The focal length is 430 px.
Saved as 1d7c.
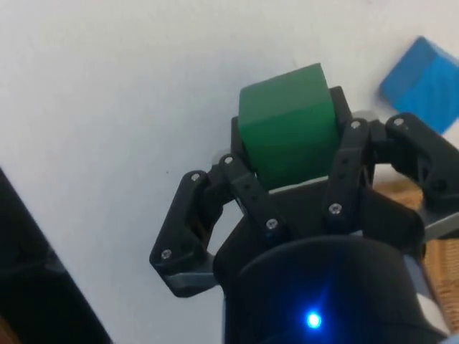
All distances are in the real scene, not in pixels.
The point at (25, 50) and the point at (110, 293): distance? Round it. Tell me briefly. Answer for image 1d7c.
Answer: Roughly 12 inches in a straight line.
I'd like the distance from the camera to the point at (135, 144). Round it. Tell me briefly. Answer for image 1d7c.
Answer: The depth is 17 inches.
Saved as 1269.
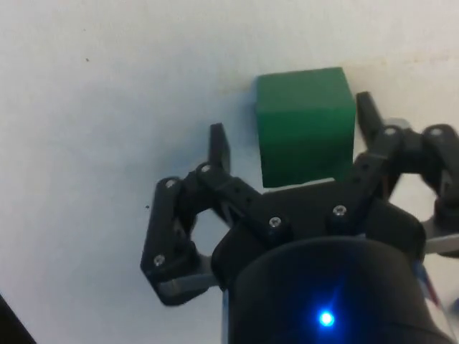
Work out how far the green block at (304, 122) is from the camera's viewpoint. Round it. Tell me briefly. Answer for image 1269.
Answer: The green block at (304, 122) sits about 8 inches away.
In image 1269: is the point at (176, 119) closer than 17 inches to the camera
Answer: yes
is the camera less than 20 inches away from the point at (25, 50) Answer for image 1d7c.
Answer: yes
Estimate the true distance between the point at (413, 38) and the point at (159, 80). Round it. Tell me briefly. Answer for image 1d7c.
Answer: Best guess: 9 inches.
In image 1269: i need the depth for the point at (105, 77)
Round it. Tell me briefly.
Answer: The depth is 11 inches.
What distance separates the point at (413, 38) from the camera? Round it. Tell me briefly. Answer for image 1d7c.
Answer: The depth is 14 inches.
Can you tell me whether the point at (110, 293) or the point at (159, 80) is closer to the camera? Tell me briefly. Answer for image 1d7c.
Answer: I'd say the point at (159, 80).
